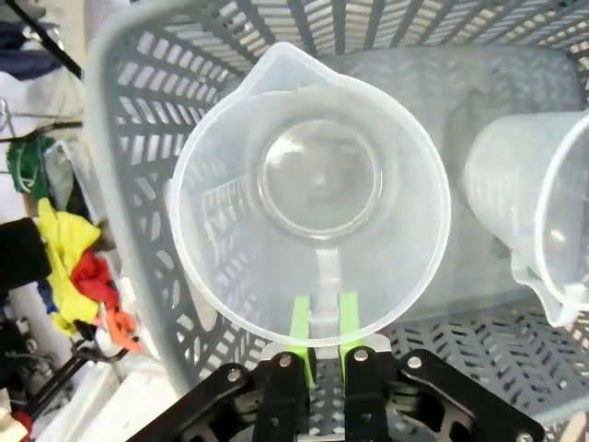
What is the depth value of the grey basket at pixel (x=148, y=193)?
139 millimetres.

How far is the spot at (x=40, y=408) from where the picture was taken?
1038 millimetres.

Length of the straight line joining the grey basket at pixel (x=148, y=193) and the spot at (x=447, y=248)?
202 millimetres.

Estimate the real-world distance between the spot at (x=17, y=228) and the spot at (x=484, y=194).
1331 millimetres.

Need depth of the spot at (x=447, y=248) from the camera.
230 millimetres.

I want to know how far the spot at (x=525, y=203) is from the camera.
119 millimetres.

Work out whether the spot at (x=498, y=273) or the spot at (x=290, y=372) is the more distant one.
The spot at (x=498, y=273).

